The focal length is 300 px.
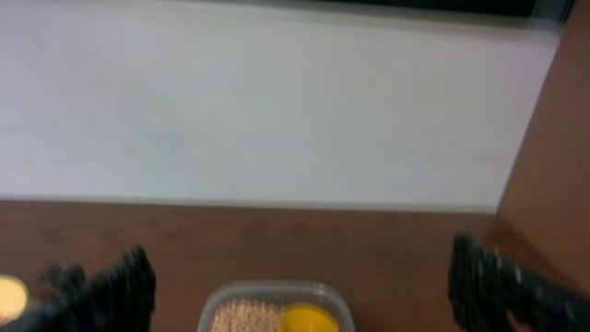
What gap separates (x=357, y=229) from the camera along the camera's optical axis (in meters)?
0.602

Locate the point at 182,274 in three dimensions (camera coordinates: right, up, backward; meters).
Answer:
(-0.164, -0.165, -0.448)

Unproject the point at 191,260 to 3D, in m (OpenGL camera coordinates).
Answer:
(-0.160, -0.153, -0.475)

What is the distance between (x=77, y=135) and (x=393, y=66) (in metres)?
0.585

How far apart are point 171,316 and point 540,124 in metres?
0.745

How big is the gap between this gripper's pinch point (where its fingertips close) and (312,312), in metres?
0.281

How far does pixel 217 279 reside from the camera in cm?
44.4

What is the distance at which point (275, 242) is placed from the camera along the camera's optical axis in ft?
1.761

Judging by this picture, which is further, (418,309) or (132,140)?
(132,140)

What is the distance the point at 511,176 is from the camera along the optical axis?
66.5cm

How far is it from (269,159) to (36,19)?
433 mm

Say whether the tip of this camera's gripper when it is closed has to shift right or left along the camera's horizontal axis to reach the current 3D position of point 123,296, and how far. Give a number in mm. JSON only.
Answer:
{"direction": "left", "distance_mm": 48}

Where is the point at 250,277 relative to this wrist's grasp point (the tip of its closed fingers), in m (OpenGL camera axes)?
(-0.064, -0.137, -0.360)

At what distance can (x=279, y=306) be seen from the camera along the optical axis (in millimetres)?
352

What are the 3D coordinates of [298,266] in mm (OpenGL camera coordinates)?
(10, -167, -486)

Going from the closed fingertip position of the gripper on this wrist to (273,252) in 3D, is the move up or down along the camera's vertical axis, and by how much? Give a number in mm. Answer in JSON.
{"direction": "down", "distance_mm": 115}

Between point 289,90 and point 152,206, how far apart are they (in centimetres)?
35.3

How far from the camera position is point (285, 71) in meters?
0.527

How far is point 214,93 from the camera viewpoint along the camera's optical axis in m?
0.529

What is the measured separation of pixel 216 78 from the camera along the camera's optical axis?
1.706ft

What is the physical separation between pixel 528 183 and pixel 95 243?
0.836m

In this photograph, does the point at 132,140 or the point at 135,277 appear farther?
the point at 132,140

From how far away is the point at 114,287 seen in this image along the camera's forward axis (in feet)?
0.267

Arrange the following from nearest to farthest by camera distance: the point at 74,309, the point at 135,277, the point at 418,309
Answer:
the point at 74,309, the point at 135,277, the point at 418,309

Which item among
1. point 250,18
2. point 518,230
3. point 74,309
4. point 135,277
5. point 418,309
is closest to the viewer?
point 74,309

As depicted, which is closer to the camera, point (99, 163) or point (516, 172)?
point (99, 163)

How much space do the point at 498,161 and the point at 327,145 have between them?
1.267ft
